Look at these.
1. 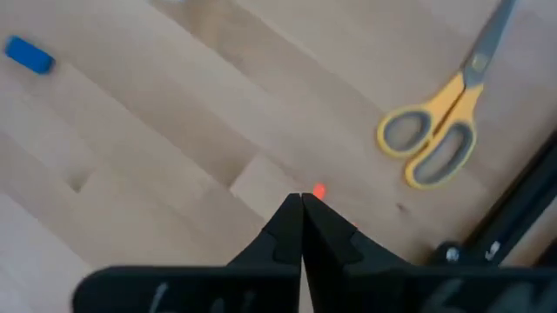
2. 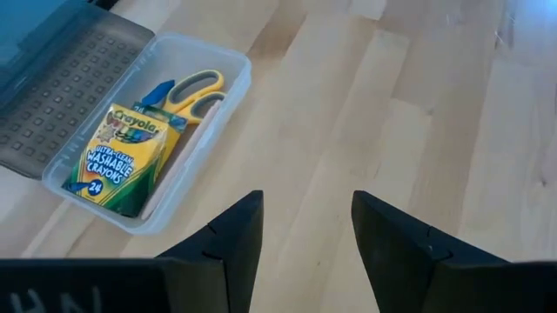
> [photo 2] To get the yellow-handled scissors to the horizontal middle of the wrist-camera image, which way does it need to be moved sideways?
Right.
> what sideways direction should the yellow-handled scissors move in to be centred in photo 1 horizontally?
Left.
